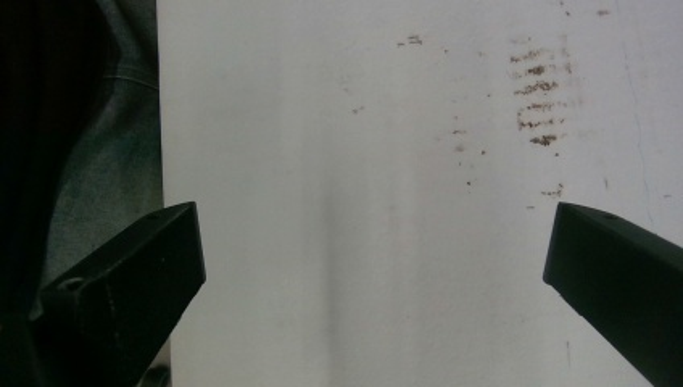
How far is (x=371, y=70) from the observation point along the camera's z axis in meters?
0.217

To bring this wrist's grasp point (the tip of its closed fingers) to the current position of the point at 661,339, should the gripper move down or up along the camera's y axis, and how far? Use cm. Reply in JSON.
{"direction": "down", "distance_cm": 2.1}

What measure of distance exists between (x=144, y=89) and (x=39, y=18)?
83 mm

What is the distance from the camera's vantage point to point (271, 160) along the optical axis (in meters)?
0.211

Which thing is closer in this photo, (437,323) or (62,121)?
(437,323)

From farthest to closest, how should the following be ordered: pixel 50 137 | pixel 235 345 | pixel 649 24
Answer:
1. pixel 50 137
2. pixel 649 24
3. pixel 235 345

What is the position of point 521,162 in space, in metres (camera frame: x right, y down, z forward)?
(0.111, -0.019, 0.215)

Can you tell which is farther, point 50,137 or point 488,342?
point 50,137

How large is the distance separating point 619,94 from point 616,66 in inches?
0.71

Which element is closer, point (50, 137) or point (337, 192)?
point (337, 192)

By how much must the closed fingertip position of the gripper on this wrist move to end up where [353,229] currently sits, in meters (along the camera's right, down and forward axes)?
(-0.001, 0.015, 0.097)

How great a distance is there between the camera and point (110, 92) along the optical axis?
303 millimetres

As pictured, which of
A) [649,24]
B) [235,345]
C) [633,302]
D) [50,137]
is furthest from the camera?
[50,137]

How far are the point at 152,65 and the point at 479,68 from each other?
0.285 m

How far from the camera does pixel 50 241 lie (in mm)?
272

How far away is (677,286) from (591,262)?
0.060ft

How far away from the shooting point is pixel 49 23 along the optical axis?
0.258 metres

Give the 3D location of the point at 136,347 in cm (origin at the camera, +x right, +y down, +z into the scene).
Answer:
(-3.9, 3.0, 6.7)

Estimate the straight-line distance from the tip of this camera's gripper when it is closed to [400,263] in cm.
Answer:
10.6

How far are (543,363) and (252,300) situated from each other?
17.6 cm

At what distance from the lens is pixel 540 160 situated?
216 millimetres

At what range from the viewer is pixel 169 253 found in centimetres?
7.9

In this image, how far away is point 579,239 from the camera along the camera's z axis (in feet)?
0.277

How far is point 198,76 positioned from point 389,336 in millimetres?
194

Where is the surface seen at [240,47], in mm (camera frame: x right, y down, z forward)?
(-62, -90, 217)

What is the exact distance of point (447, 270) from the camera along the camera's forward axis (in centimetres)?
20.9

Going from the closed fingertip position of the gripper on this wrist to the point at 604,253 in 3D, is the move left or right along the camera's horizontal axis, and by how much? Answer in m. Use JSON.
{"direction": "right", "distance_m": 0.050}
